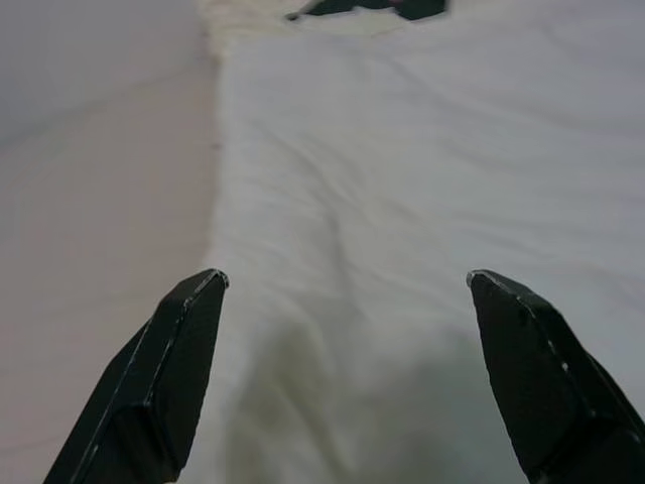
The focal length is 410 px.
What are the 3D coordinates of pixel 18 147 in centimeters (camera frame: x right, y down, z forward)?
(-59.7, -17.7, 79.9)

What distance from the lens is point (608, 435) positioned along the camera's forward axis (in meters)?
0.064

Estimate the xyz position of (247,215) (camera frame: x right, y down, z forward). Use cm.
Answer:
(-4.9, -1.5, 25.8)

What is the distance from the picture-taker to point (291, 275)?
21.5 centimetres

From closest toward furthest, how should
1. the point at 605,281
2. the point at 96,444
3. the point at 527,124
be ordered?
1. the point at 96,444
2. the point at 605,281
3. the point at 527,124

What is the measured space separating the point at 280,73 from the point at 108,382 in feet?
1.262

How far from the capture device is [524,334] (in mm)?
83

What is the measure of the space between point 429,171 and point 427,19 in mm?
289

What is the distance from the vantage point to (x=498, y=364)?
9.3cm

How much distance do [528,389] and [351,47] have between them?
430 mm

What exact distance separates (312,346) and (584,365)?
4.93 inches

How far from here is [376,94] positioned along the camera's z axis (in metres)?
0.377

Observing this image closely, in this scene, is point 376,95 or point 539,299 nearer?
point 539,299

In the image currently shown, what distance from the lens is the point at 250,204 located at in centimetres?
26.8

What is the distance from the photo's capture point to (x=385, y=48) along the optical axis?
0.431 meters

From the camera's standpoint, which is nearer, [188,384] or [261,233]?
[188,384]

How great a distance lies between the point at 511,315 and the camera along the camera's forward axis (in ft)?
0.291

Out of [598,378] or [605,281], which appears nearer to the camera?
[598,378]

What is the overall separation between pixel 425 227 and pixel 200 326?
0.655 ft

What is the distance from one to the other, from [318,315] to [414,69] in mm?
294

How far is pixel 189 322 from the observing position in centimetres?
8.3

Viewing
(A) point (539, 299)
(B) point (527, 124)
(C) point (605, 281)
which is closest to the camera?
(A) point (539, 299)

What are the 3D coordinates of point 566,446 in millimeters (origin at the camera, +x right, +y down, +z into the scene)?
(41, 35, 70)
